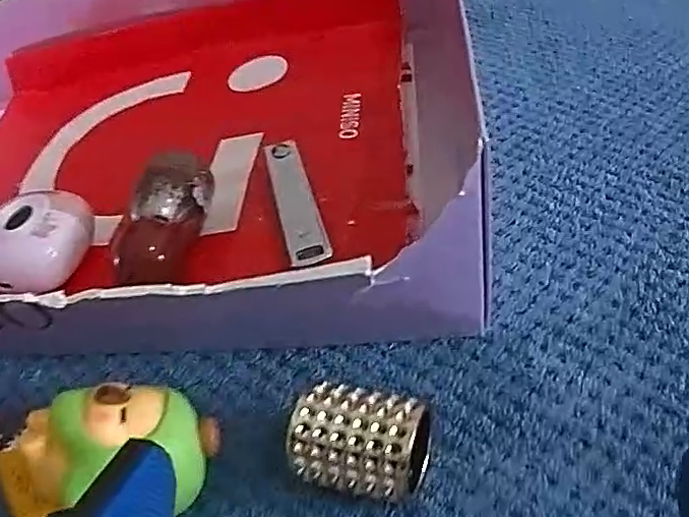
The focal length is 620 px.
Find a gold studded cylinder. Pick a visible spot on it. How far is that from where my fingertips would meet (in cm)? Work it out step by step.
Where the fingertips would meet: pixel (429, 439), depth ≈ 12.9 cm
Gold studded cylinder: pixel (351, 440), depth ≈ 13.4 cm
Forward = object depth − fingertip depth = 13.4 − 12.9 = 0.5 cm
Right of the fingertips ≈ -1.7 cm
Down from the fingertips ≈ 0.2 cm
Distance = √(forward² + right² + down²) = √(0.5² + (-1.7)² + 0.2²) = 1.8 cm
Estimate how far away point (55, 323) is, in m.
0.160
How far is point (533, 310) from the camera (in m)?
0.185
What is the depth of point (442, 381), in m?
0.170
